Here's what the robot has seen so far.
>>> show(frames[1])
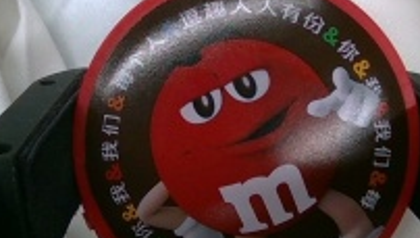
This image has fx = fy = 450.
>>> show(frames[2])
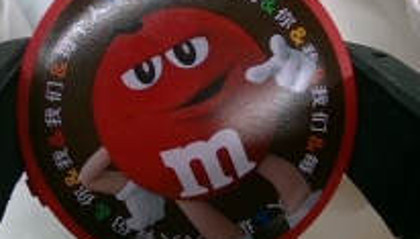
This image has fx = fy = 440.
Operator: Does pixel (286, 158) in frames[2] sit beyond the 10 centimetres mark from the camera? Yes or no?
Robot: no
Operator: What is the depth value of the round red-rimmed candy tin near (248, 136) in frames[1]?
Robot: approx. 7.3 centimetres
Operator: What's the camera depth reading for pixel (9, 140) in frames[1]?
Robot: approx. 6.8 centimetres
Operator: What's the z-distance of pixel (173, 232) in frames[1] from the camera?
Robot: approx. 7.5 centimetres
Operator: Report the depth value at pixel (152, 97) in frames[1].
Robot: approx. 7.3 centimetres
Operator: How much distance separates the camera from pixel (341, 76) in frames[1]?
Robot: approx. 7.3 centimetres
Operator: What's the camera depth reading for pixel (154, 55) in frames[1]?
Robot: approx. 7.3 centimetres
